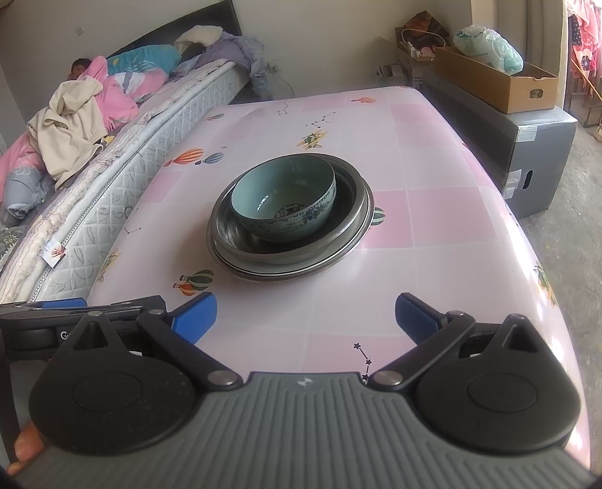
Question: At which pixel can you see the teal bowl, and how far away, in centimetres?
Answer: [283, 196], 34 cm

